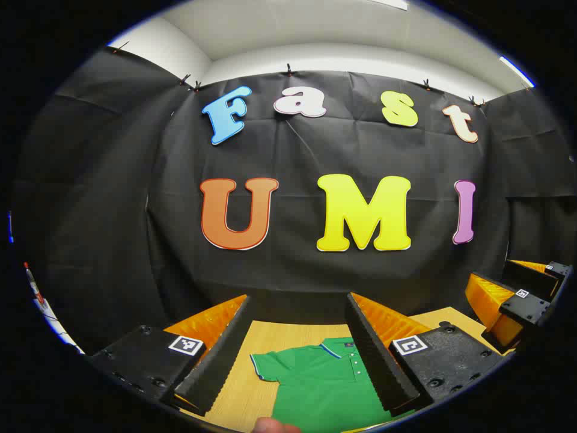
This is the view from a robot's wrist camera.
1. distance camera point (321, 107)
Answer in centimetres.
approximately 26.7 centimetres
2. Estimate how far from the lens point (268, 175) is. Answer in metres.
approximately 0.255 metres
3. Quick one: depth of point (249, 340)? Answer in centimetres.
approximately 18.8 centimetres
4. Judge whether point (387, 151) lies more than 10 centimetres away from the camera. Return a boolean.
true
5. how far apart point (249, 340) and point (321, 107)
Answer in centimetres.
approximately 39.9 centimetres
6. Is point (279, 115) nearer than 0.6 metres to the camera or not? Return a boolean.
true
